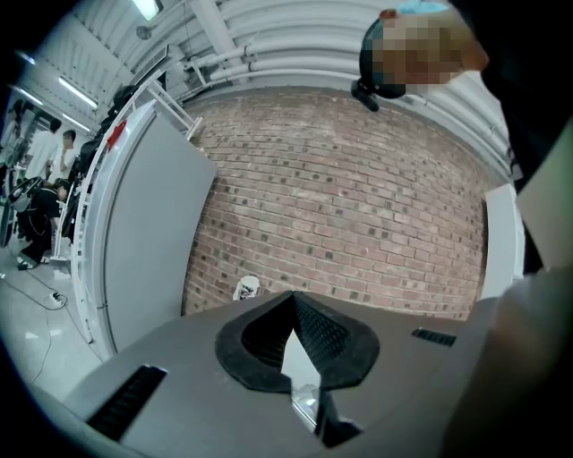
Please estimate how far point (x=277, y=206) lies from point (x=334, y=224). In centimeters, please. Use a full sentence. The Euclidean distance from point (x=277, y=206) to point (x=334, y=224) measures 32.6 centimeters.
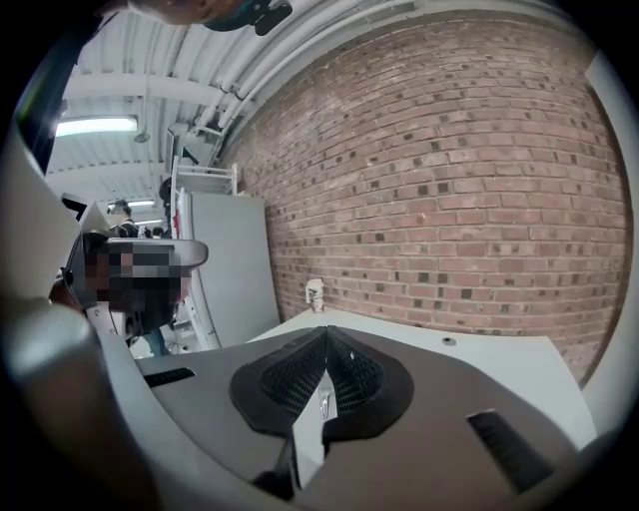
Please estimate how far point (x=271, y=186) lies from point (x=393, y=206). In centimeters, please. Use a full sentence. The Euclidean distance from point (x=271, y=186) to point (x=393, y=206) measures 90.0 centimeters.
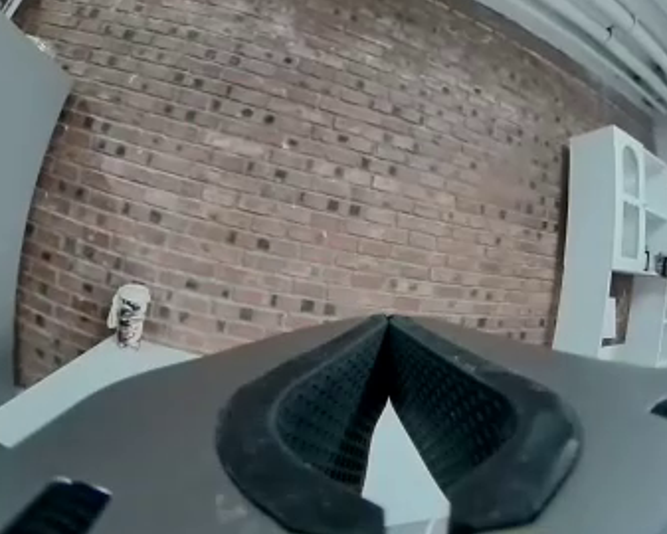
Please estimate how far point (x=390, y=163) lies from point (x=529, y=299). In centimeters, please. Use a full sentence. The Euclidean distance from point (x=390, y=163) to point (x=529, y=299) measures 89.3 centimeters.
